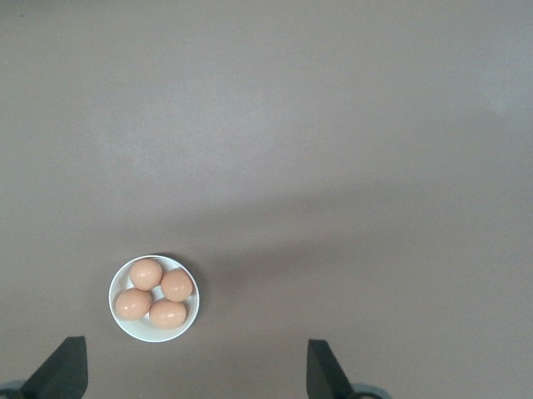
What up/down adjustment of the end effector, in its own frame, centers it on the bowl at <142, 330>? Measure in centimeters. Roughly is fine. down 14 cm
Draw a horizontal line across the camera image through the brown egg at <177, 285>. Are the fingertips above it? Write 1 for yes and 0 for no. 0
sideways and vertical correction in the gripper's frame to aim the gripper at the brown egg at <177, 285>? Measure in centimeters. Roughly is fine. left 5 cm, then down 7 cm
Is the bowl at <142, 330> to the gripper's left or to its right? left
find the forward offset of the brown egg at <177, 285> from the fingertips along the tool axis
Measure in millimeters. about 313 mm
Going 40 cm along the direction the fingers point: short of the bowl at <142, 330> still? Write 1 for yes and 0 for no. 0
